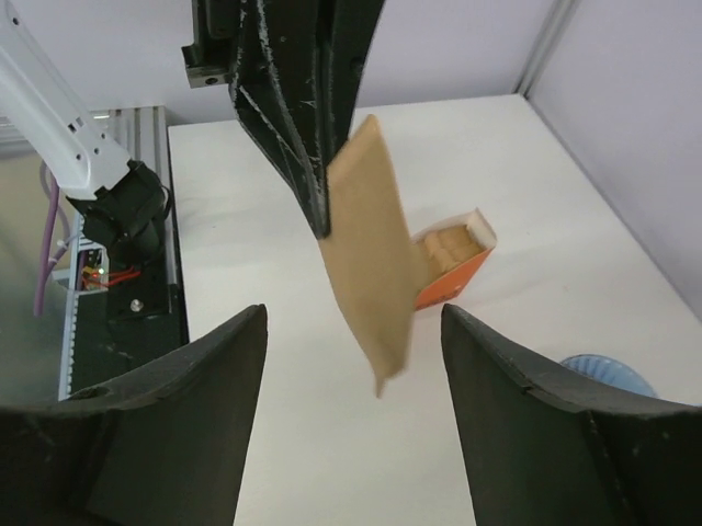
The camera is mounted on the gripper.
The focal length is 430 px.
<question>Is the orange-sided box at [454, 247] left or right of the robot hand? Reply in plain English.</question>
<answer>I'd say right.</answer>
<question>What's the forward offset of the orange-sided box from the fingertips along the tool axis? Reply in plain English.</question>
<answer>It's 25.3 centimeters.</answer>
